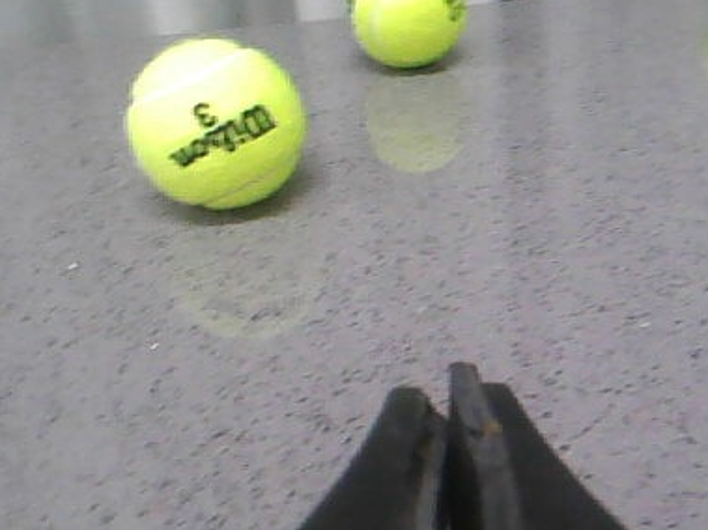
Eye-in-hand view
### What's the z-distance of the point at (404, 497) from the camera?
9.0 cm

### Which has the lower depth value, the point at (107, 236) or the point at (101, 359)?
The point at (101, 359)

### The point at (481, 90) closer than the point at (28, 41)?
Yes

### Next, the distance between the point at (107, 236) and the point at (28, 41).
32.4 cm

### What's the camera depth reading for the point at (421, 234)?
35.4 cm

